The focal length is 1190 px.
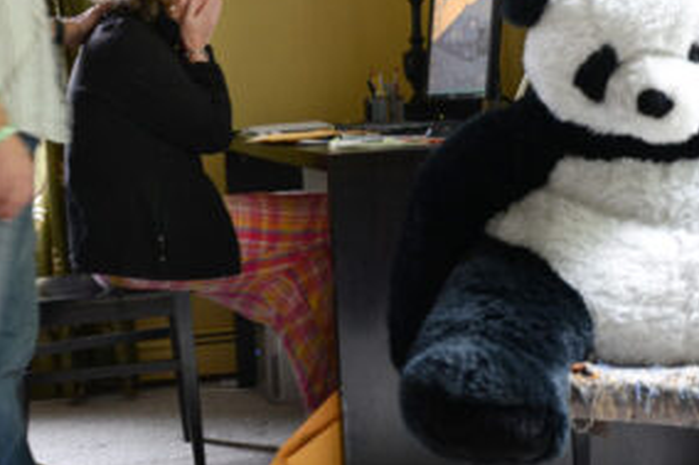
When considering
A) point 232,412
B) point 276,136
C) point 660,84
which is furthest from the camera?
point 232,412

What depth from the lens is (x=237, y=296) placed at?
2259 millimetres

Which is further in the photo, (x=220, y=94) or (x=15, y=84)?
(x=220, y=94)

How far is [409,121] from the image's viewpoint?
2900 millimetres

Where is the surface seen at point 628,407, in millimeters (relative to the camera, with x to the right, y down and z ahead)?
(324, 202, 1427)

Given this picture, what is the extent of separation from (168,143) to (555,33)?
0.90 meters

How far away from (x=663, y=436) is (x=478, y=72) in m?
0.90

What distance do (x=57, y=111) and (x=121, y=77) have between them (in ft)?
1.10

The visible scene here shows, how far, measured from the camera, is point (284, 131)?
267cm

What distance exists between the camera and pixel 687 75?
1373 millimetres

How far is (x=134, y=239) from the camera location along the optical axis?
2.16 m

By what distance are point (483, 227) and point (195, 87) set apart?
2.63 ft

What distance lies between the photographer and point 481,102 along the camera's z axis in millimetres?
2605

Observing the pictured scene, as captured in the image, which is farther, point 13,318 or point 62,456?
point 62,456

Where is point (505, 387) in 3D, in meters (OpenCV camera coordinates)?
(0.17, 0.17, 1.31)

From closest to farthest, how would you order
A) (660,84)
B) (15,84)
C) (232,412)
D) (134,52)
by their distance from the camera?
1. (660,84)
2. (15,84)
3. (134,52)
4. (232,412)

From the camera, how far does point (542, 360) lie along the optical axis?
4.47 ft

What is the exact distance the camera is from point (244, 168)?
305 centimetres

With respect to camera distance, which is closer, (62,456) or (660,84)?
(660,84)

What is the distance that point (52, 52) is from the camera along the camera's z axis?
70.2 inches

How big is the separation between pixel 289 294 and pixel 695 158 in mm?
896

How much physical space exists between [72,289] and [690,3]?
1.41 meters

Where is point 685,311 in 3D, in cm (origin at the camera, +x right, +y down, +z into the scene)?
(40, 9, 147)
